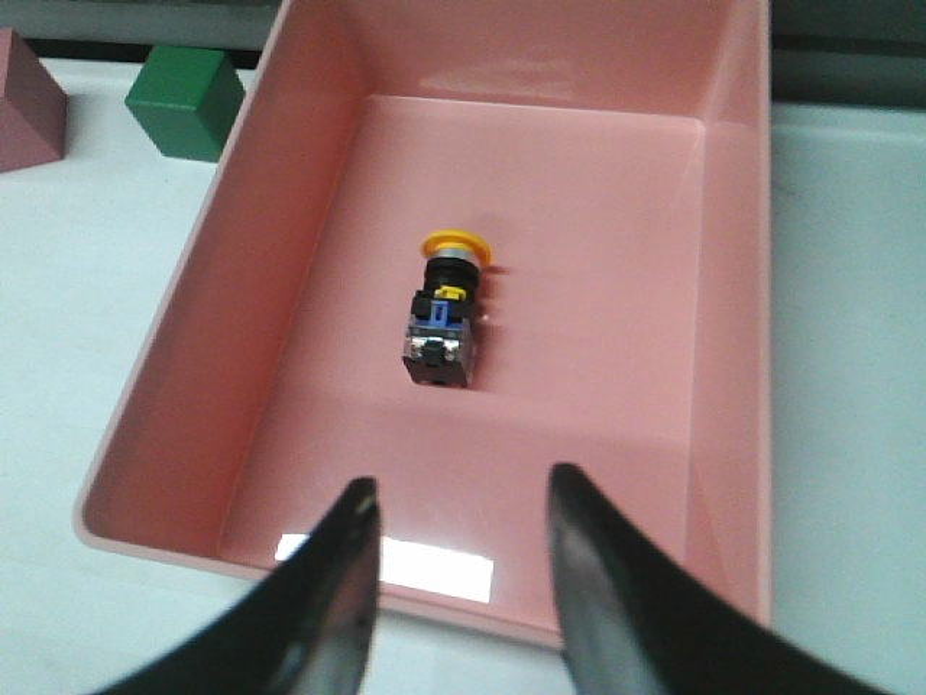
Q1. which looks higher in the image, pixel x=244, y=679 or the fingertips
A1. In the image, the fingertips appear higher than pixel x=244, y=679.

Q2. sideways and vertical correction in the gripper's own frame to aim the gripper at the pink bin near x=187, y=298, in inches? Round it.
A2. It's 5 in to the left and 1 in down.

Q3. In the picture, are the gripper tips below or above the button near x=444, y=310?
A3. In the picture, the gripper tips are below the button near x=444, y=310.

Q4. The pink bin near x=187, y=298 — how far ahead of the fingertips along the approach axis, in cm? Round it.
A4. Looks like 19 cm.

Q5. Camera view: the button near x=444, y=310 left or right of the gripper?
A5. Should be left.

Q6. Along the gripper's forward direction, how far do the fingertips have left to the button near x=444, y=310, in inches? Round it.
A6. About 9 in along the axis.

